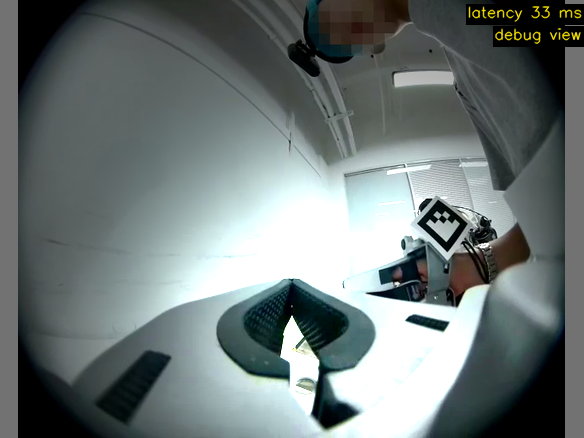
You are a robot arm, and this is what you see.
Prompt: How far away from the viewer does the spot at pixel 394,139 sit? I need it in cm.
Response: 162

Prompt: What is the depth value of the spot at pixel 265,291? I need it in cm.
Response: 8

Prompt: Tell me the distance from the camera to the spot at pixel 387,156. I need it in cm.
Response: 167

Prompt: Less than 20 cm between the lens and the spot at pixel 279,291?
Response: Yes

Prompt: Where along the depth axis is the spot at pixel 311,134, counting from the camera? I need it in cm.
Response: 170

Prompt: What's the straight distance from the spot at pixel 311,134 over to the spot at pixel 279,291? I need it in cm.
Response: 207

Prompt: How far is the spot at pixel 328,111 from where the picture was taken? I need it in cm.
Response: 125

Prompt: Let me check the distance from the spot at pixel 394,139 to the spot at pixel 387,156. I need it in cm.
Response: 38

